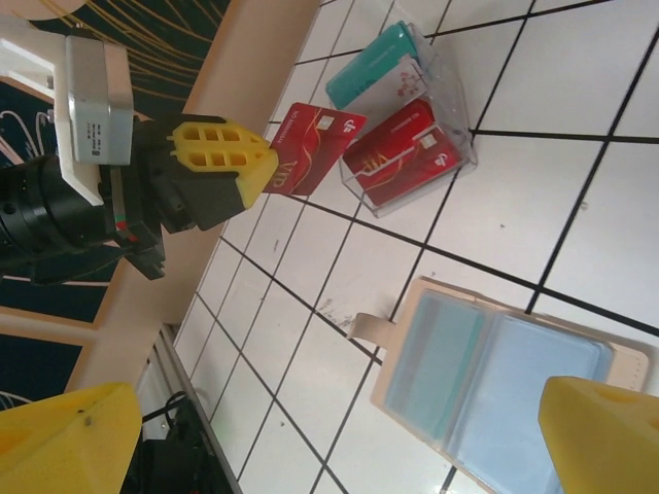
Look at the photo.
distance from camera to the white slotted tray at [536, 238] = No white slotted tray in view
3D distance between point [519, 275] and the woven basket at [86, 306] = Not found
the red credit card at [310, 150] distance from viewpoint = 271 millimeters
